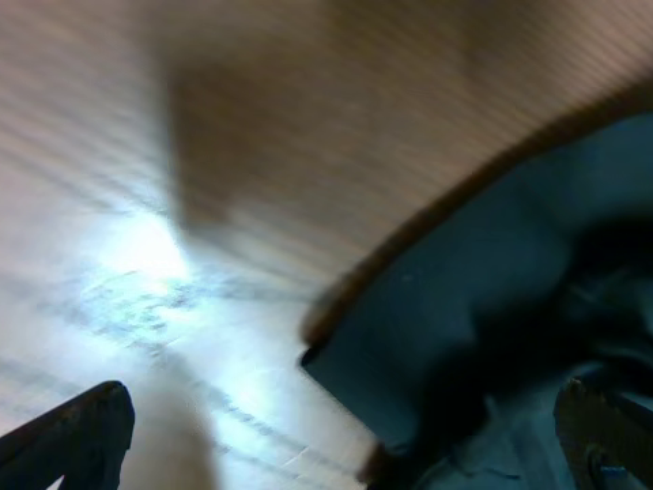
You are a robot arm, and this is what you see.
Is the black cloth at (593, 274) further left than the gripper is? No
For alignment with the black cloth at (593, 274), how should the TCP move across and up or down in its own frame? 113 mm to the right and 27 mm down
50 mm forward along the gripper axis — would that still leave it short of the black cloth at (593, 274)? Yes
